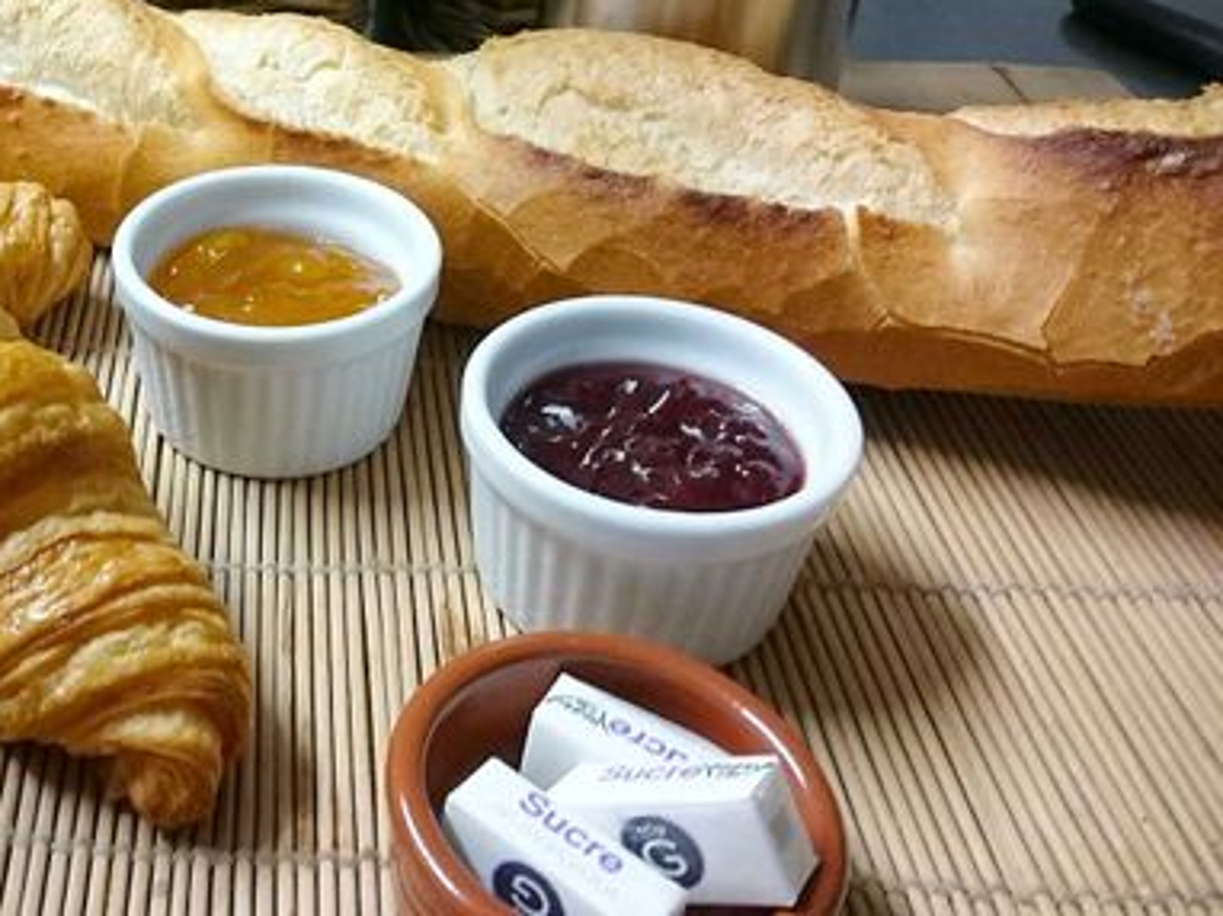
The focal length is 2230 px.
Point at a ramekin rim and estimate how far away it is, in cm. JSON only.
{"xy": [635, 517], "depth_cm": 36.1}
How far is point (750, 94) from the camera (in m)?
0.458
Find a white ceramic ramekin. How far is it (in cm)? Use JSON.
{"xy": [638, 542], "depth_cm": 36.2}
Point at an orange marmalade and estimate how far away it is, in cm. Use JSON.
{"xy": [270, 277], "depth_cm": 42.2}
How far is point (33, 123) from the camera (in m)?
0.454
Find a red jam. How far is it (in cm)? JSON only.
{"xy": [654, 437], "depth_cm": 38.4}
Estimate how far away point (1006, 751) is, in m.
0.373
